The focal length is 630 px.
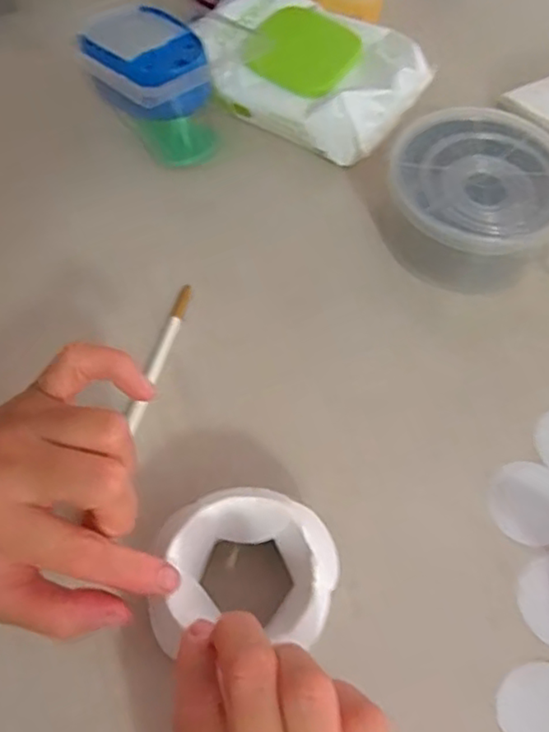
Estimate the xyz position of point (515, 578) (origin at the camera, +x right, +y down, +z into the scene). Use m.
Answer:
(0.131, 0.115, 0.342)

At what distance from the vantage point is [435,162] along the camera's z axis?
0.418 m

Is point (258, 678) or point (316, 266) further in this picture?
point (316, 266)

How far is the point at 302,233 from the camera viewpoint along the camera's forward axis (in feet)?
1.490

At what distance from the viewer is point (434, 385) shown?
0.394m

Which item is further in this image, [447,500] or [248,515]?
[447,500]

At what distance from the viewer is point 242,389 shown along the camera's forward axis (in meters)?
0.390

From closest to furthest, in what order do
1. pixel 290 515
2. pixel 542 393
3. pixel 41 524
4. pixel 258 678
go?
pixel 258 678 < pixel 41 524 < pixel 290 515 < pixel 542 393

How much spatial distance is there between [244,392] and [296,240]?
4.98 inches

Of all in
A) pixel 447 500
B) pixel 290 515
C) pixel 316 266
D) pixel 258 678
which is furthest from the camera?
pixel 316 266

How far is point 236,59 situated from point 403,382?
0.273 meters

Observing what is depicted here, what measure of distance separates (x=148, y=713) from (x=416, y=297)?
296 mm

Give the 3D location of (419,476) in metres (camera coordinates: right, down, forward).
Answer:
(0.084, 0.064, 0.364)

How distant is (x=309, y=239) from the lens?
17.73 inches

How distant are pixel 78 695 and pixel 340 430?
194 millimetres

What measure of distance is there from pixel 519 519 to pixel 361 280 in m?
0.183

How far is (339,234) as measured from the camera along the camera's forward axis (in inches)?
17.78

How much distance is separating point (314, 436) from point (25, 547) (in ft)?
0.578

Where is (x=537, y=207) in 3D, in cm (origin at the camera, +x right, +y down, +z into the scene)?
(16.7, -10.0, 40.0)

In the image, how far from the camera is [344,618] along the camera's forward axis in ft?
1.087

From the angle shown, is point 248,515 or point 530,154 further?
point 530,154

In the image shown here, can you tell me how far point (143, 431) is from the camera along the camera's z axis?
37.9 centimetres

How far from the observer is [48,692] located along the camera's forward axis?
30.7 centimetres
